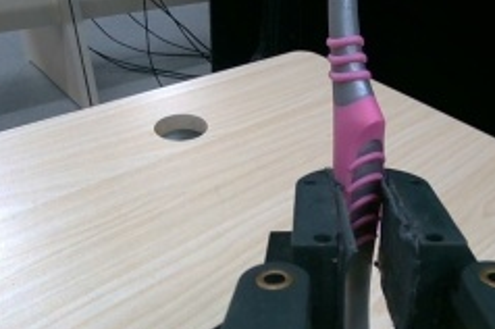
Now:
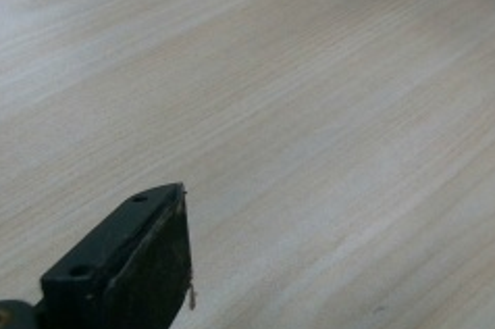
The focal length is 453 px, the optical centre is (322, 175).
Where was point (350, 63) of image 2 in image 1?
out of view
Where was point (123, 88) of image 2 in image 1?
out of view
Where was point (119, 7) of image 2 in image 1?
out of view
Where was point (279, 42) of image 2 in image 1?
out of view
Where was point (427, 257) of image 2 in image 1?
out of view
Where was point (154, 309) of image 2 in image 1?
on the gripper
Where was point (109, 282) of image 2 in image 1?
on the gripper
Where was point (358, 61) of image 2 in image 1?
out of view
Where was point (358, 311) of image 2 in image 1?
out of view
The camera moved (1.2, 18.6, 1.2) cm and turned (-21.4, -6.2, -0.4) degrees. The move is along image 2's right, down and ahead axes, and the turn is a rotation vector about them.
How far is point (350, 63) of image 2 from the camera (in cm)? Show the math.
In image 1: out of view, so can't triangulate
Depth by eye ≈ 17.7 cm
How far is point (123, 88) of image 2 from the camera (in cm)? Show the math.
In image 1: out of view, so can't triangulate
Depth by eye ≈ 16.5 cm
